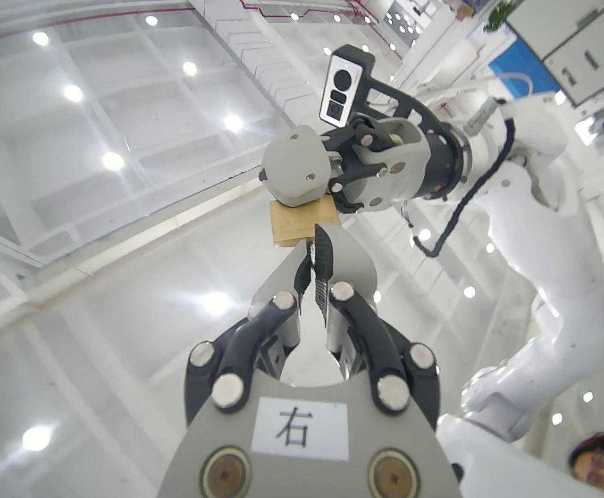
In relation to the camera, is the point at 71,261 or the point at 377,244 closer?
the point at 71,261

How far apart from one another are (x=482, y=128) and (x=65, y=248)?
394.9 centimetres

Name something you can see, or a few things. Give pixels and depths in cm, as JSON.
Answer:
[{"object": "padlock", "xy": [303, 225], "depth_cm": 14.7}]

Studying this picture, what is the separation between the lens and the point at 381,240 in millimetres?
3999

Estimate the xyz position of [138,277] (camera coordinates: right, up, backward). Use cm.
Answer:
(-224.4, -54.6, -294.6)

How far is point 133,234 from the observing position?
2737 millimetres

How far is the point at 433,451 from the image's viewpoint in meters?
0.04

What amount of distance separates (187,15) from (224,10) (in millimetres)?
694

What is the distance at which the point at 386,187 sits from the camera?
0.18 m

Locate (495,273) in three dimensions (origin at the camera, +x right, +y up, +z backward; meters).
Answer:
(4.068, -0.777, -4.629)

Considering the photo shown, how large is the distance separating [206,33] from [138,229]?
383.2 cm

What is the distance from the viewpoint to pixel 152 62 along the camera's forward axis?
3309 millimetres

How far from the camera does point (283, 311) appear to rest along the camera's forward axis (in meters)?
0.08

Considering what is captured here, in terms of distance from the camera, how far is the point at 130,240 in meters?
2.76

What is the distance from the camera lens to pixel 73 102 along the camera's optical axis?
276.0 centimetres

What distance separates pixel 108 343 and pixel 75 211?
1719 mm

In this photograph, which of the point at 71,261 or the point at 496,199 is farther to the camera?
the point at 71,261
